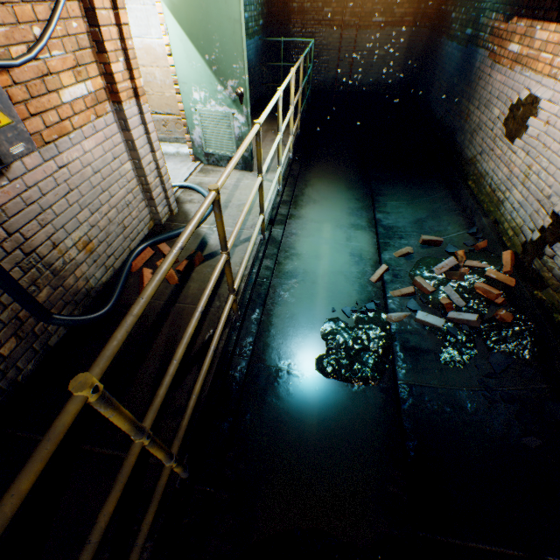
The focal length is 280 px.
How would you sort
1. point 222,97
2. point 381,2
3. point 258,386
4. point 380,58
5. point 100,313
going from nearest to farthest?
point 100,313 → point 258,386 → point 222,97 → point 381,2 → point 380,58

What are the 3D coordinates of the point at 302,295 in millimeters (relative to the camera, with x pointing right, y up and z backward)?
(324, -223, -4070)

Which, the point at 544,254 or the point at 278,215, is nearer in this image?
the point at 544,254

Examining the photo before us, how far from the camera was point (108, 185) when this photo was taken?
2730 millimetres

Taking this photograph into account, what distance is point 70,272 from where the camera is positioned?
2418 millimetres

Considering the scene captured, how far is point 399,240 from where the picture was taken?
187 inches

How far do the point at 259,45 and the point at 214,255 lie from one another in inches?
280

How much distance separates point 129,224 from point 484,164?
5.29 m

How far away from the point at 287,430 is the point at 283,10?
10.8 metres

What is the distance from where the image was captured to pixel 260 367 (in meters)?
3.29

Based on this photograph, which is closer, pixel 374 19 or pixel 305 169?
pixel 305 169

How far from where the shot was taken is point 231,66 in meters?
3.65

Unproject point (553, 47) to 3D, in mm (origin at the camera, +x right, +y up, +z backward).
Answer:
(3210, 2727, -3287)

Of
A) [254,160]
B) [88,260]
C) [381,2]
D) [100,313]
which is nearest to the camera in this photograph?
[100,313]

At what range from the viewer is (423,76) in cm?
812

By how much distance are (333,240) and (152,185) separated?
301 centimetres

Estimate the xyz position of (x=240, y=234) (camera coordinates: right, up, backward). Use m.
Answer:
(-0.49, 0.57, -3.45)

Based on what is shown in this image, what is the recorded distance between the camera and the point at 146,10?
12.4 feet

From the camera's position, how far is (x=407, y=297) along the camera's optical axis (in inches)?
152

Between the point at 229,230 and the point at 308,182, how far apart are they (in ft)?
11.9

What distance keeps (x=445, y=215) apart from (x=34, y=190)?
214 inches

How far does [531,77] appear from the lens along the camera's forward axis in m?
3.62

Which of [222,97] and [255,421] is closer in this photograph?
[255,421]
